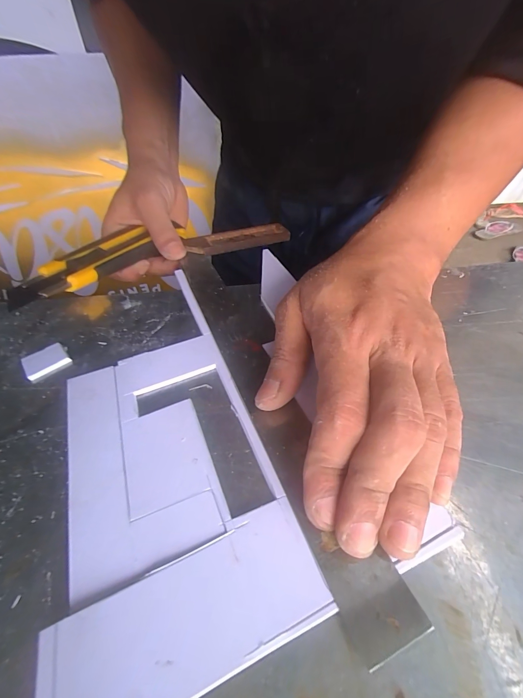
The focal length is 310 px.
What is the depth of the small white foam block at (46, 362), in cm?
19.1
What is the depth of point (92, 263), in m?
0.244
